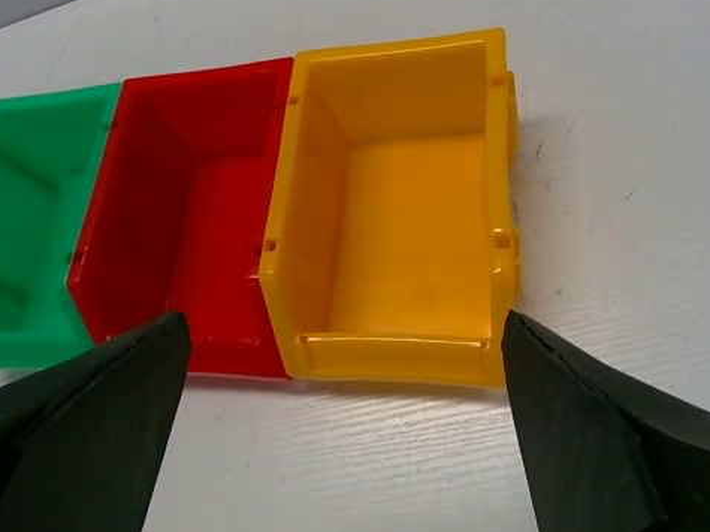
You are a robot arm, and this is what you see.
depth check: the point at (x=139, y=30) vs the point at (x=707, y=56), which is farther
The point at (x=139, y=30)
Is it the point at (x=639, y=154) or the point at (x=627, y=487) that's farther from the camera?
The point at (x=639, y=154)
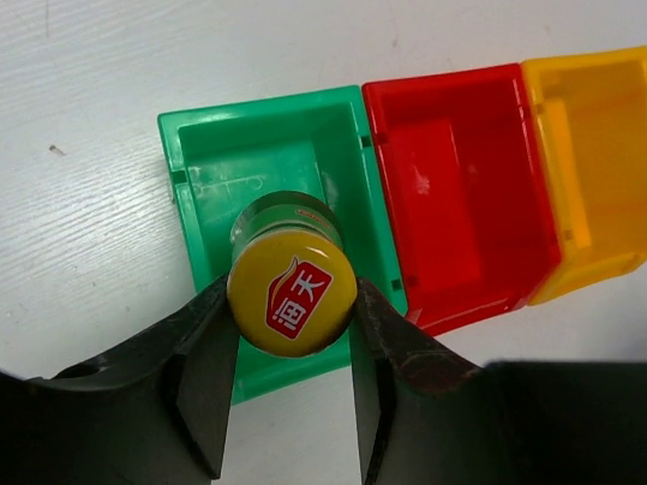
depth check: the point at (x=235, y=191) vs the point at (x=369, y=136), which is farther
The point at (x=235, y=191)
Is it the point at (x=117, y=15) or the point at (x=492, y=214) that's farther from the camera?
The point at (x=492, y=214)
